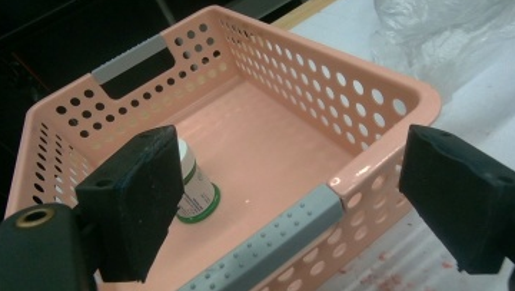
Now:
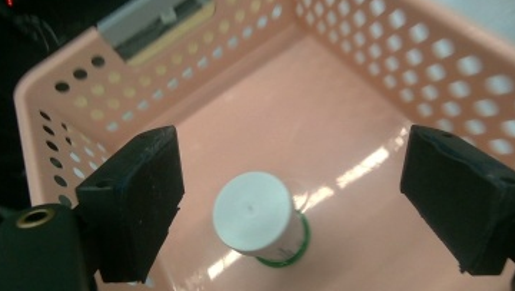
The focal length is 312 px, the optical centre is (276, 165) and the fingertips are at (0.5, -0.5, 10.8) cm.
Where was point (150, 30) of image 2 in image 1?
[127, 75]
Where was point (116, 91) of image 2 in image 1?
[100, 116]
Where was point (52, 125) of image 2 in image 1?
[47, 138]
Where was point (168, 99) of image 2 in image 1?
[139, 126]
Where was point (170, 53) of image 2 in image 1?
[142, 91]
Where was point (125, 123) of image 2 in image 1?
[105, 143]
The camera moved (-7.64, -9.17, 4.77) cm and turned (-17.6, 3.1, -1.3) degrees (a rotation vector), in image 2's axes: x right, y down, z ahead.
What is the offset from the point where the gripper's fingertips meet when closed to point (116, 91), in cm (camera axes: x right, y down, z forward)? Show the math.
Same point in image 1: (100, 116)
Lens distortion: small
Without the rotation = (100, 116) rotated by (17.6, -3.1, 1.3) degrees = (59, 0)
Disparity in y = 0 − 91 = -91 px
Pixels from centre = 0 − 165 = -165 px
Depth = (focal length × move down − pixels from centre × move ahead) / disparity = (312 × (-9.17) − (-165) × 4.77) / (-91) = (-2861.04 − (-787.05)) / (-91) = -2073.99 / (-91) = 22.8 cm
Right of the camera = (x − centre x) × depth / focal length = (116 − 276) × 22.8 / 312 = -11.7 cm
Down from the camera = (y − centre y) × depth / focal length = (91 − 165) × 22.8 / 312 = -5.4 cm
Offset = (right, down, depth) − fingertips = (-11.7, -5.4, 22.8) − (0.5, -0.5, 10.8) = (-12.2, -4.9, 12.0) cm
Would closing now pinch that exact spot? no
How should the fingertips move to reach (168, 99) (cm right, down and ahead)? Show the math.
Same point in image 1: (139, 126)
Lens distortion: small
Without the rotation = (139, 126) rotated by (17.6, -3.1, 1.3) degrees = (106, 15)
Disparity in y = 15 − 99 = -84 px
Pixels from centre = 15 − 165 = -150 px
Depth = (focal length × move down − pixels from centre × move ahead) / disparity = (312 × (-9.17) − (-150) × 4.77) / (-84) = (-2861.04 − (-715.5)) / (-84) = -2145.54 / (-84) = 25.5 cm
Right of the camera = (x − centre x) × depth / focal length = (168 − 276) × 25.5 / 312 = -8.8 cm
Down from the camera = (y − centre y) × depth / focal length = (99 − 165) × 25.5 / 312 = -5.4 cm
Offset = (right, down, depth) − fingertips = (-8.8, -5.4, 25.5) − (0.5, -0.5, 10.8) = (-9.3, -4.9, 14.7) cm
Would closing now pinch that exact spot? no
